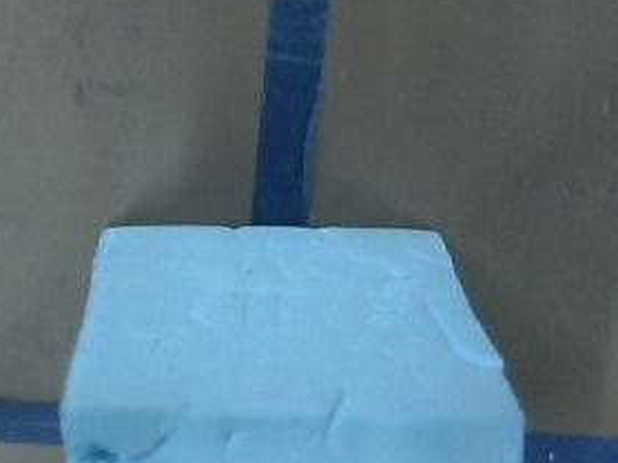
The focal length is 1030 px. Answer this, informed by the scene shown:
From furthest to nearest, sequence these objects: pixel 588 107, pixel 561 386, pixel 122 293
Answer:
pixel 561 386 > pixel 588 107 > pixel 122 293

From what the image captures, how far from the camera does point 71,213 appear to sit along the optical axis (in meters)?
0.18

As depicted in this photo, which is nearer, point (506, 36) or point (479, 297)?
point (506, 36)

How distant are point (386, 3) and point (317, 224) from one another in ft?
0.14

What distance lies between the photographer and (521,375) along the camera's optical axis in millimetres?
203

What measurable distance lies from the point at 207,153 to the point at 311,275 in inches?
1.17

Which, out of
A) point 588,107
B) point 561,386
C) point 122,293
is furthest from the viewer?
point 561,386

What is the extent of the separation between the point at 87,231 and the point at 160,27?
0.04 metres

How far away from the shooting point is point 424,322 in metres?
0.16

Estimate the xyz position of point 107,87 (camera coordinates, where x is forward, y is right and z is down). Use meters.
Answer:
(0.173, -0.034, -0.025)

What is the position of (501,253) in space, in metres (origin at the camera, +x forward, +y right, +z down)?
(0.192, 0.035, 0.004)

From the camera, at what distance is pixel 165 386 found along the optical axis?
0.14 meters

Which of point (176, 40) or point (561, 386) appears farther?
point (561, 386)

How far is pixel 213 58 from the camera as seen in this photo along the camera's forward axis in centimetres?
17.3

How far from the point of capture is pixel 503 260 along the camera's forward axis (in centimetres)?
19.2

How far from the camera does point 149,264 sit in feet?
0.55

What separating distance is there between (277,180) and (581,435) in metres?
0.08

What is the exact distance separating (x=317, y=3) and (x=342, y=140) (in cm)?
2.5

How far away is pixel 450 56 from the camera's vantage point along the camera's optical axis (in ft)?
0.57

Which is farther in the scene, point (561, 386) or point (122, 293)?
point (561, 386)

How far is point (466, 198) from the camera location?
187mm

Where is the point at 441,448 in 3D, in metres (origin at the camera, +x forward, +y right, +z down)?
(0.137, 0.017, 0.028)
